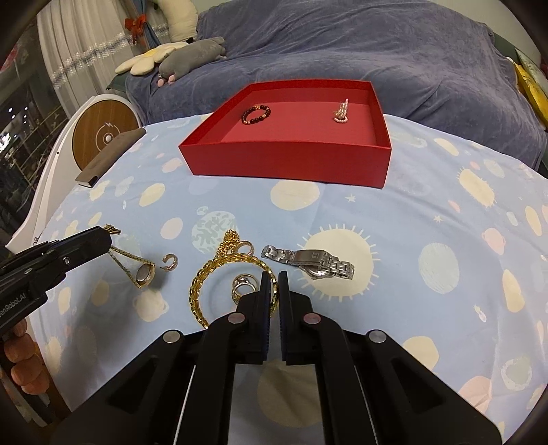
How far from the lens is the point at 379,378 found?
4.5cm

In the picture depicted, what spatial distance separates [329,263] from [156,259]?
0.168 metres

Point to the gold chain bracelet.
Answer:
(219, 274)

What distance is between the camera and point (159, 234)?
0.213m

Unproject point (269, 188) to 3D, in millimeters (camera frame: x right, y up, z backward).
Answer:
(-5, 37, -226)

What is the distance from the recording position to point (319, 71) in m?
0.603

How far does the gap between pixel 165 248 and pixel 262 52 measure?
3.826 feet

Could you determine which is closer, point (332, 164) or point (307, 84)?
point (332, 164)

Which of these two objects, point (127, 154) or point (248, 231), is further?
point (127, 154)

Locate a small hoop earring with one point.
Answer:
(170, 263)

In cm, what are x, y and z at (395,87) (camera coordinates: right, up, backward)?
(41.5, 46.1, -52.3)

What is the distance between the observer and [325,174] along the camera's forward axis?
20.6 cm

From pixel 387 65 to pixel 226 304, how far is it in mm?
878

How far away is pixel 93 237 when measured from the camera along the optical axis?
103 mm

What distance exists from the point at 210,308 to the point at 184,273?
1.75 inches

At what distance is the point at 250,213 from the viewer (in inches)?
8.17

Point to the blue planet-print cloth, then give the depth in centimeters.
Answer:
[411,222], 16.7 centimeters

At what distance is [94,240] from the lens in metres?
0.103

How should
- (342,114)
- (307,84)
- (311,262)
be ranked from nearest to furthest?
(311,262)
(342,114)
(307,84)

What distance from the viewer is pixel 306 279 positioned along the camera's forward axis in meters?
0.157
